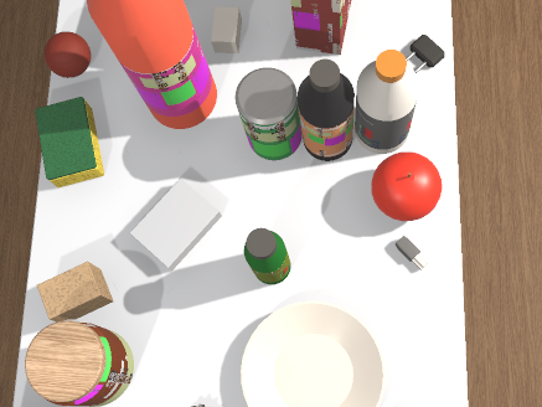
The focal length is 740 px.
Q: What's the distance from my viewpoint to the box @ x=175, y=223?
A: Estimated at 857 millimeters.
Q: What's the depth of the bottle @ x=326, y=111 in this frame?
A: It's about 756 millimeters away.
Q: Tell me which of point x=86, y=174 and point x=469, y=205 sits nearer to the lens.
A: The nearer one is point x=86, y=174.
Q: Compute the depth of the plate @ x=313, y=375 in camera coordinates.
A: I'd say 814 millimeters.
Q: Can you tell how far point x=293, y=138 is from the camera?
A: Close to 847 millimeters.
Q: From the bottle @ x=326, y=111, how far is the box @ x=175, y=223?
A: Roughly 229 millimeters in a straight line.
